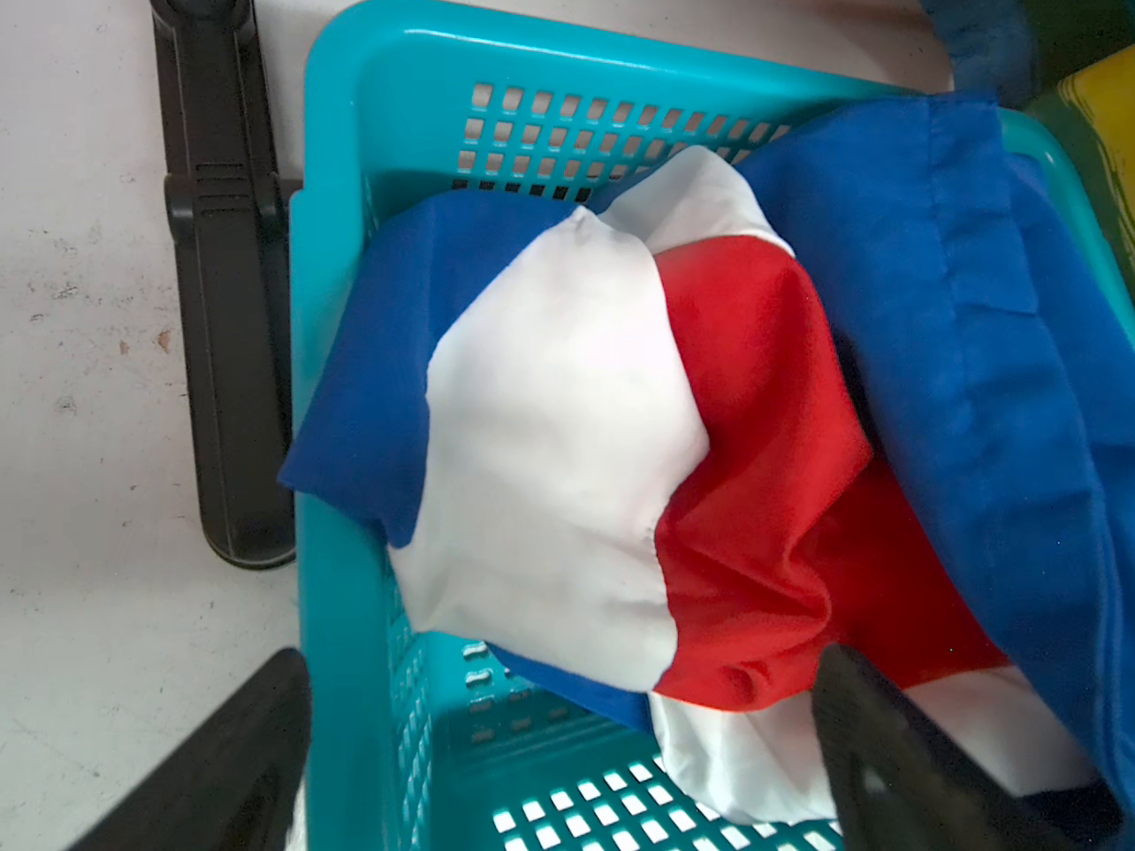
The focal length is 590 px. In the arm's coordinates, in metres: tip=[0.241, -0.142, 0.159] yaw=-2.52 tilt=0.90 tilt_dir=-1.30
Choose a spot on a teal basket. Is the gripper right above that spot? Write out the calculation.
Teal basket: pixel (467, 781)
Spot straight below the gripper: (472, 651)
Offset right in the picture ≈ 0.023 m
Offset up in the picture ≈ -0.047 m
Picture right, in the arm's axes = (cos(yaw), sin(yaw)) = (cos(-2.52), sin(-2.52)) = (-0.813, -0.582)
Picture up, in the arm's axes = (-sin(yaw), cos(yaw)) = (0.582, -0.813)
Move = offset right · picture right + offset up · picture up = 0.023 · (-0.813, -0.582) + (-0.047) · (0.582, -0.813) = (-0.046, 0.025) m
New position = tip + move = (0.241, -0.142) + (-0.046, 0.025) = (0.195, -0.117) m
Distance to move = √((-0.046)² + 0.025²) = 0.052 m
Lined up (within 0.02 m)? 0.052 ≥ 0.02, so no
